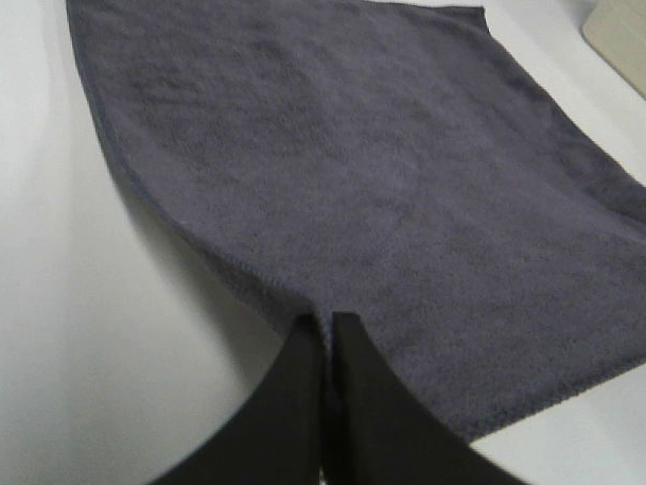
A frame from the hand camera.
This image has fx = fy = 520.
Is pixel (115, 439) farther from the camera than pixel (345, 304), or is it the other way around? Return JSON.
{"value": "pixel (345, 304)"}
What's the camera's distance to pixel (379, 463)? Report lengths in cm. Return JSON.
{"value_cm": 6.6}
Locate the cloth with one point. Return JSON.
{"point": [347, 163]}
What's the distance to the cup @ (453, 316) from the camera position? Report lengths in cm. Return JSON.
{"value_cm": null}
